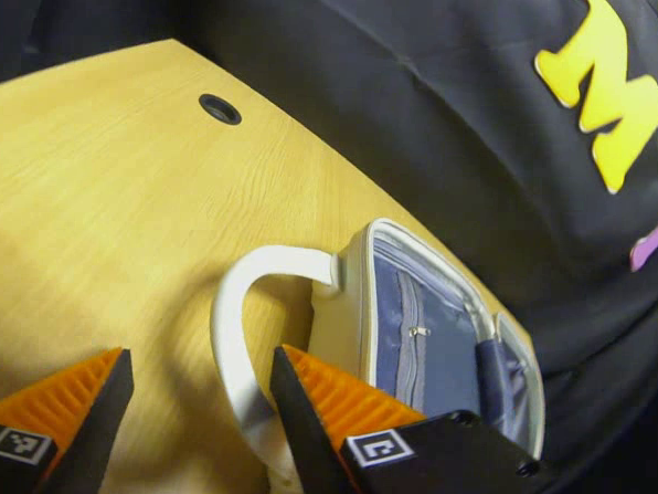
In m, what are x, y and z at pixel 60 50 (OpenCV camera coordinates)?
(-0.386, -0.344, 0.333)

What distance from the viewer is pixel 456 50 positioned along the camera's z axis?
0.389 metres

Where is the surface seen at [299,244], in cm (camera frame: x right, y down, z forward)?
(-2.3, -0.2, 28.4)

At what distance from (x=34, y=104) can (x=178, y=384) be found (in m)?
0.223

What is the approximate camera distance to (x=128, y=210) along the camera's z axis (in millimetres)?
175

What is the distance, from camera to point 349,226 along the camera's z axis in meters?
0.372

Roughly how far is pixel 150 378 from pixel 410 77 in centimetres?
47.3

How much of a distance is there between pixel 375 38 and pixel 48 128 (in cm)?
40.3

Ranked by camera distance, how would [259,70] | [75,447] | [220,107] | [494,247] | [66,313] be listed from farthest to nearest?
[494,247] → [259,70] → [220,107] → [66,313] → [75,447]

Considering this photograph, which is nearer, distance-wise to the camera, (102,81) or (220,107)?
(102,81)

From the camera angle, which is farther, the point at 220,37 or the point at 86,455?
the point at 220,37

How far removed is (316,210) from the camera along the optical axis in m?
0.338

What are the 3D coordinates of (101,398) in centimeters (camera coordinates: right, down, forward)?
(-6.4, 5.7, 8.2)

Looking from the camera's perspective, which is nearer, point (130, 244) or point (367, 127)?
point (130, 244)

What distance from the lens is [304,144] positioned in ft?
1.381

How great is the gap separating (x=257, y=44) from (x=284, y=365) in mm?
438

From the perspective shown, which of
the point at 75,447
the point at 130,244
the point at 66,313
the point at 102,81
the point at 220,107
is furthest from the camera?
the point at 220,107

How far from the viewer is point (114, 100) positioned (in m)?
0.215

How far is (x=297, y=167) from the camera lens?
1.200ft

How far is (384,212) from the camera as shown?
1.564 feet

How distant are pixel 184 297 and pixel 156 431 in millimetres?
83

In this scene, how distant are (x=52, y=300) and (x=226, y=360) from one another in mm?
84

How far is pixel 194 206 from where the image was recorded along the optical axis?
219 millimetres
